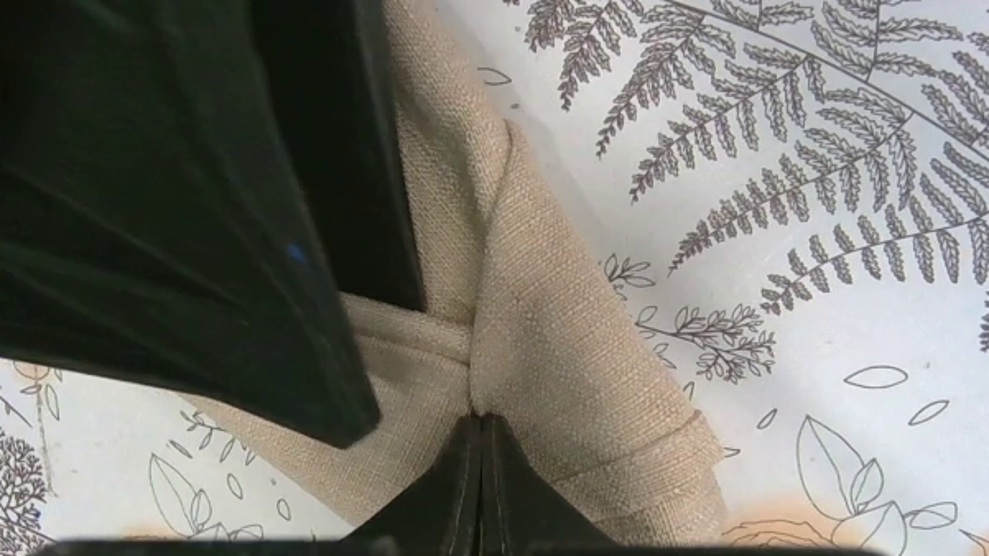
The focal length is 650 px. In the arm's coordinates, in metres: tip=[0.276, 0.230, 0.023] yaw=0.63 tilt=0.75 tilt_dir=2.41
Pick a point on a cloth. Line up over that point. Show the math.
Cloth: pixel (524, 338)
Where the gripper would land: (492, 420)
Gap right in the image: about 0.011 m
Gap up in the image: about 0.023 m
Image right, in the arm's axes = (cos(yaw), sin(yaw)) = (cos(0.63), sin(0.63)) = (0.808, 0.589)
Image up, in the arm's axes = (-sin(yaw), cos(yaw)) = (-0.589, 0.808)
Move = gap right * image right + gap up * image up = 0.011 * (0.808, 0.589) + 0.023 * (-0.589, 0.808) = (-0.005, 0.025) m
New position = tip + move = (0.276, 0.230) + (-0.005, 0.025) = (0.271, 0.255) m
Distance to move = sqrt((-0.005)^2 + 0.025^2) = 0.025 m
Lined up already (within 0.02 m)? 0.025 >= 0.02, so no
